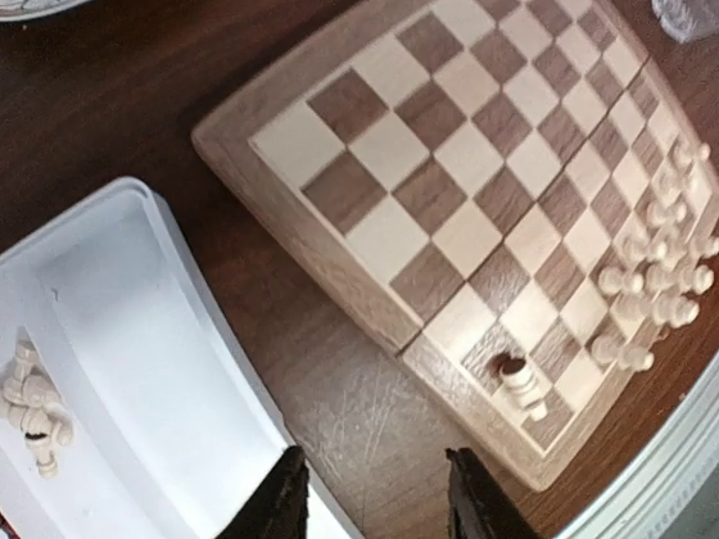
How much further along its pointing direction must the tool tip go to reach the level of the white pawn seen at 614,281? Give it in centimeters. 14.5cm in the pointing direction.
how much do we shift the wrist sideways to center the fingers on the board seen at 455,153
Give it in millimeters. I'd say 38mm to the right.
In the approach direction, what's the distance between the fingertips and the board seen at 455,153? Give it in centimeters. That'd be 15.2cm.
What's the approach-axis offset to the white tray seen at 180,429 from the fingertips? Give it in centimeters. Roughly 7.3cm.
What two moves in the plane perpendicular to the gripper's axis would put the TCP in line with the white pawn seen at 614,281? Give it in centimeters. It's 14.3cm to the right and 3.2cm down.
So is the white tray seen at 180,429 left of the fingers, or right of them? Confirmed: left.
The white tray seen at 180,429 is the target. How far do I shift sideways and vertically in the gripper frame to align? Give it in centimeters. The gripper should go 10.3cm to the left and 8.1cm down.
